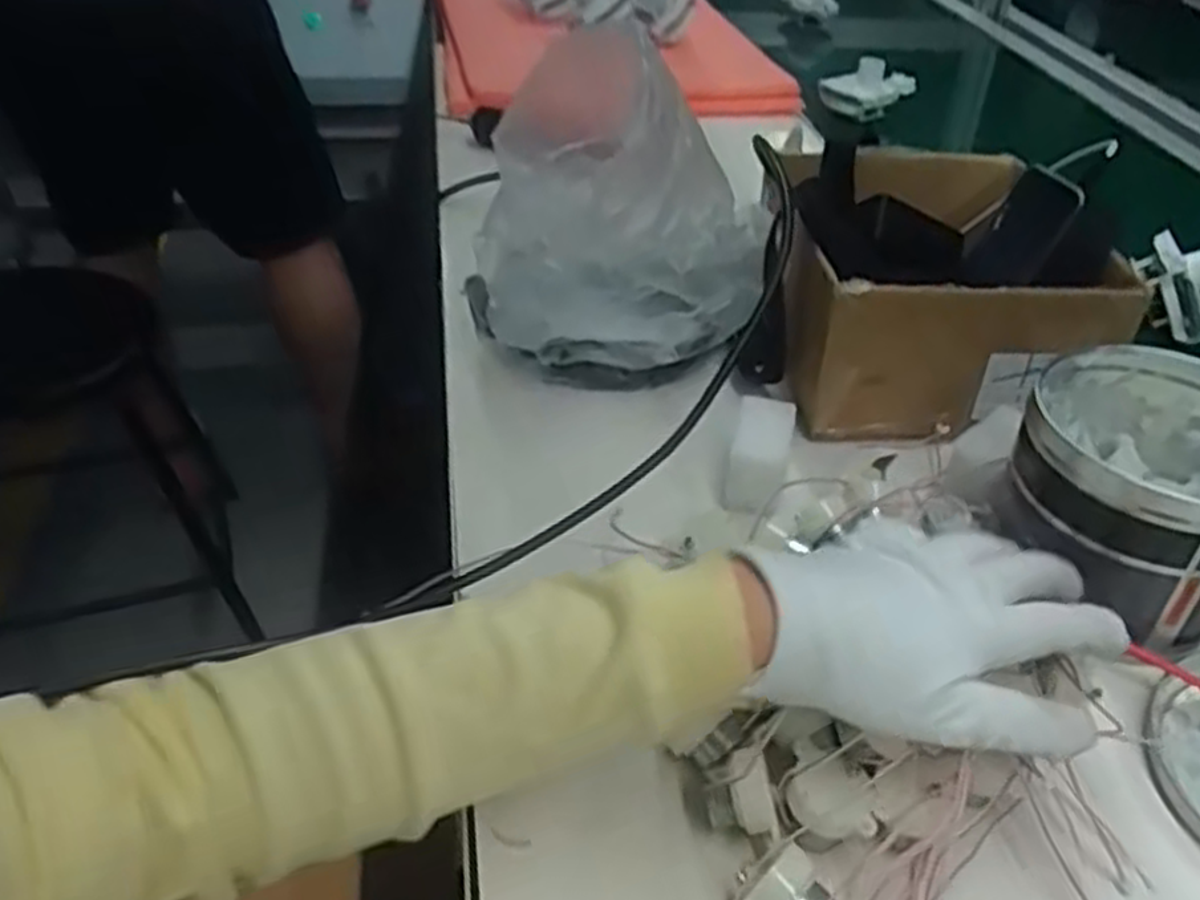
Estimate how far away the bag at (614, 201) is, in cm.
57.1
